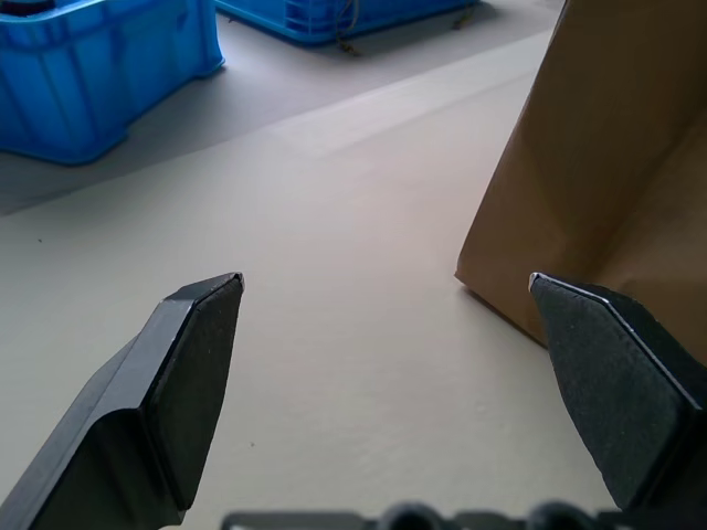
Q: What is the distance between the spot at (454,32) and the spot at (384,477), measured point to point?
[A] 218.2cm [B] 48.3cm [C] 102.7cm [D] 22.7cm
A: B
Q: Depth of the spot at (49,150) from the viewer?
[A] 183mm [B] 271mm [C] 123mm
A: B
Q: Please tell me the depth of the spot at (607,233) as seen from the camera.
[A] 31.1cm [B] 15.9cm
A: B
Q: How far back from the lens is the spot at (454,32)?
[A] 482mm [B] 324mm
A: A
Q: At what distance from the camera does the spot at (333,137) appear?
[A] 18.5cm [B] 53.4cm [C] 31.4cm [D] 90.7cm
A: C
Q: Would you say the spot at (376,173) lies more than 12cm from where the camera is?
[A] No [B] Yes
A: B
